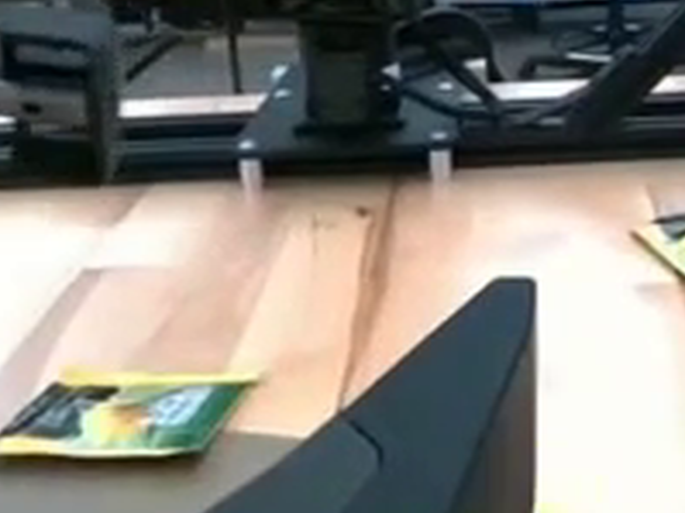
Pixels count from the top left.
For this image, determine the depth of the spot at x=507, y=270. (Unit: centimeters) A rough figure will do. 51 centimeters
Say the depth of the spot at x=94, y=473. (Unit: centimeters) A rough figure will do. 39 centimeters
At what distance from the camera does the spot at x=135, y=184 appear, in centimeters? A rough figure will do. 67 centimeters
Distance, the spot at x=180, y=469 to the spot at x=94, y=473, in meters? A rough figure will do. 0.03 meters
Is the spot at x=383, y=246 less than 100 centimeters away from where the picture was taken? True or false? true
